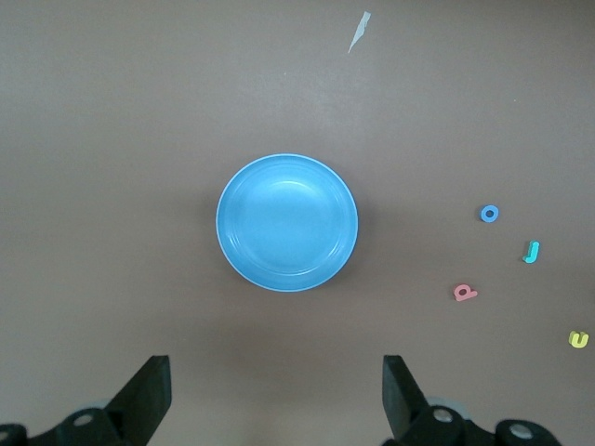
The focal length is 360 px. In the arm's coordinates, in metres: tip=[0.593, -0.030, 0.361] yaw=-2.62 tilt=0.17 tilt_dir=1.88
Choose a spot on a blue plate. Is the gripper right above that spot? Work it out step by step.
Blue plate: at (285, 209)
Spot straight below the gripper: (302, 206)
Error right in the image ≈ -0.024 m
Error up in the image ≈ -0.005 m
Image right, in the arm's axes = (cos(yaw), sin(yaw)) = (cos(-2.62), sin(-2.62)) = (-0.867, -0.498)
Image up, in the arm's axes = (-sin(yaw), cos(yaw)) = (0.498, -0.867)
Move = error right * image right + error up * image up = -0.024 * (-0.867, -0.498) + (-0.005) * (0.498, -0.867) = (0.018, 0.016) m
Goal = tip + move = (0.593, -0.030) + (0.018, 0.016) = (0.611, -0.014) m
Distance to move = sqrt(0.018^2 + 0.016^2) = 0.024 m
Lined up (within 0.02 m)? 0.024 >= 0.02, so no
